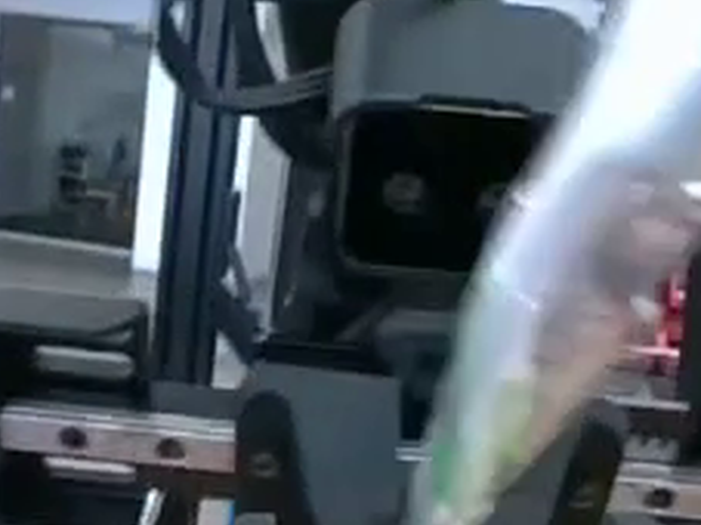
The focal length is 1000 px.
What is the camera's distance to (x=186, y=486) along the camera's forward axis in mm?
209

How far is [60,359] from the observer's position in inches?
7.84

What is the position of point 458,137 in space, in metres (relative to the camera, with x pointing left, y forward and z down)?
(-0.020, 0.189, -0.023)

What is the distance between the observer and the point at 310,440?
0.177 m

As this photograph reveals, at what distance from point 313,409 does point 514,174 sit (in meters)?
0.059

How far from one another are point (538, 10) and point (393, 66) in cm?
3.3

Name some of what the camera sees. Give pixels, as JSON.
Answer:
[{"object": "wrapped toothbrush", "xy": [643, 226]}]

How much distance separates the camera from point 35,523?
0.218 m

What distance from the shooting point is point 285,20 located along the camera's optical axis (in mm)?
242

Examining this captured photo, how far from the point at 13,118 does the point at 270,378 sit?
4.825 meters

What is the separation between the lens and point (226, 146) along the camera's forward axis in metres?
0.643

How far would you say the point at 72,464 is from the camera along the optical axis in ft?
0.682

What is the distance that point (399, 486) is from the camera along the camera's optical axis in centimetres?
17.2

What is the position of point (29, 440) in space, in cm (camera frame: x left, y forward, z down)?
(6.6, 20.0, 3.6)
